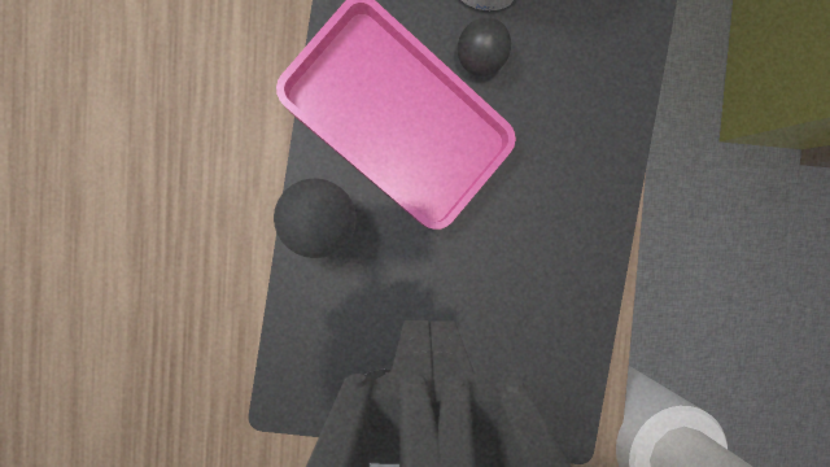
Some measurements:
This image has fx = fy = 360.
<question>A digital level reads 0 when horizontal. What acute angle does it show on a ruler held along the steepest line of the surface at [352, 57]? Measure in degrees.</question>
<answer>0 deg</answer>
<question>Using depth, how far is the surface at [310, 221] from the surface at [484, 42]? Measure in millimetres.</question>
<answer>173 mm</answer>
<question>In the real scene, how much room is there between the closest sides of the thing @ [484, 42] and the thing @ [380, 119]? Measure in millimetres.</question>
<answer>10 mm</answer>
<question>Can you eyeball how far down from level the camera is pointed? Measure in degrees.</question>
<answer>84 deg</answer>
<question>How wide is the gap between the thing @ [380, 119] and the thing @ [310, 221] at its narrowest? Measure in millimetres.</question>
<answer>19 mm</answer>
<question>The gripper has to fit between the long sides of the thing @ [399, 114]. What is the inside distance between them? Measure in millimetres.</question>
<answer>91 mm</answer>
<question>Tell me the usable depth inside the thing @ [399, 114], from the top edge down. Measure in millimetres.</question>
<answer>15 mm</answer>
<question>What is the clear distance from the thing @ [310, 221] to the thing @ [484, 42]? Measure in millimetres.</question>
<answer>131 mm</answer>
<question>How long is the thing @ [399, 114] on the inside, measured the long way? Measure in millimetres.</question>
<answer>153 mm</answer>
